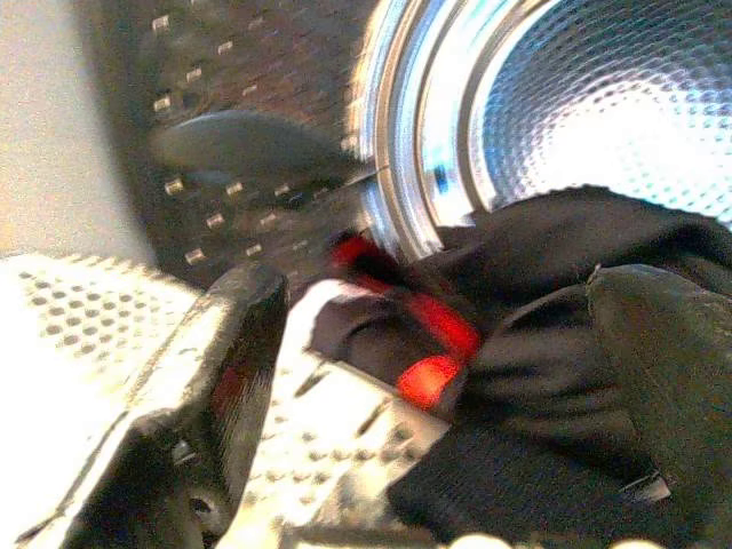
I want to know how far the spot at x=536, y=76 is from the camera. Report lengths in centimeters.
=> Estimated at 53.5 centimeters.
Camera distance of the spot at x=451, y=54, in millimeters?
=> About 541 millimeters from the camera.
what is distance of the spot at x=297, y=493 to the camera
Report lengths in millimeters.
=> It's 117 millimeters away.
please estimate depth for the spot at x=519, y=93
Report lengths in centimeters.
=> Around 54.7 centimeters.
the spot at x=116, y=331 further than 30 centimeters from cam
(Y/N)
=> N
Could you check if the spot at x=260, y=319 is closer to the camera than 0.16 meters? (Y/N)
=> Y
